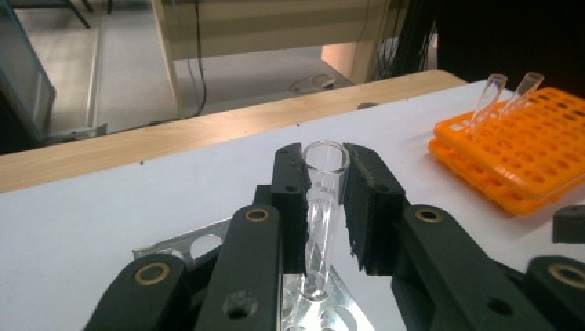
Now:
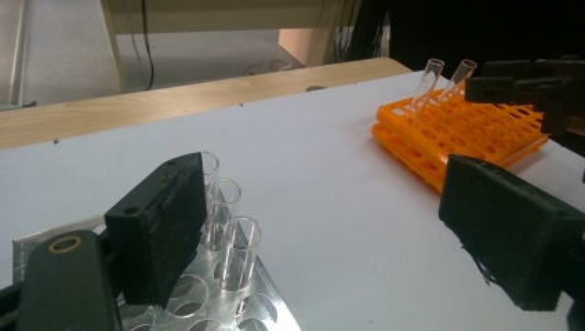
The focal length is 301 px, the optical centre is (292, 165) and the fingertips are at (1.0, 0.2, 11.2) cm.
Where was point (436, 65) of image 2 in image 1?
[498, 81]
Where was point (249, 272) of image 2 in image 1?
[324, 281]
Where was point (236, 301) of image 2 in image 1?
[319, 311]
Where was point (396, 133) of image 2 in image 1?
[455, 148]
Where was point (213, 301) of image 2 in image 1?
[300, 309]
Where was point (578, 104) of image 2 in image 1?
out of view
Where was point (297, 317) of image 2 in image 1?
[372, 322]
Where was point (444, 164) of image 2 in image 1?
[510, 182]
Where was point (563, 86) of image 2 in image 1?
out of view
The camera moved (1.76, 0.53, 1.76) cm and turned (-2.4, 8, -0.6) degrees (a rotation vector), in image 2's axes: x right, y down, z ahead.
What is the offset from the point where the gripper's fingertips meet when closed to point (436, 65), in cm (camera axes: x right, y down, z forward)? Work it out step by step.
Same point in image 1: (498, 81)
Lens distortion: small
Corrected for the turn = (498, 81) rotated by (2.4, -8, 0.6) degrees = (444, 76)
Disparity in y = 76 - 65 = 11 px
Pixels from centre = 76 - 165 = -89 px
Depth = (focal length * move down - pixels from centre * move ahead) / disparity = (301 * 0.53 - (-89) * 1.76) / 11 = (159.53 - (-156.64)) / 11 = 316.17 / 11 = 28.7 cm
Right of the camera ≈ 14.0 cm
Down from the camera ≈ -9.7 cm
From the fingertips = (right, down, depth) - fingertips = (14.0, -9.7, 28.7) - (1.0, 0.2, 11.2) = (13.0, -9.9, 17.5) cm
Between the fingers? no
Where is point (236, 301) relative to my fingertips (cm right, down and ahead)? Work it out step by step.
Same point in image 1: (319, 311)
Lens distortion: small
Corrected for the turn = (319, 311) rotated by (2.4, -8, 0.6) degrees = (275, 295)
Disparity in x = 275 - 236 = 39 px
Pixels from centre = 275 - 292 = -17 px
Depth = (focal length * move right - pixels from centre * move ahead) / disparity = (301 * 1.76 - (-17) * 1.76) / 39 = (529.76 - (-29.92)) / 39 = 559.68 / 39 = 14.4 cm
Right of the camera = (x - centre x) * depth / focal length = (236 - 292) * 14.4 / 301 = -2.7 cm
Down from the camera = (y - centre y) * depth / focal length = (301 - 165) * 14.4 / 301 = 6.5 cm
From the fingertips = (right, down, depth) - fingertips = (-2.7, 6.5, 14.4) - (1.0, 0.2, 11.2) = (-3.7, 6.3, 3.2) cm
Between the fingers? no
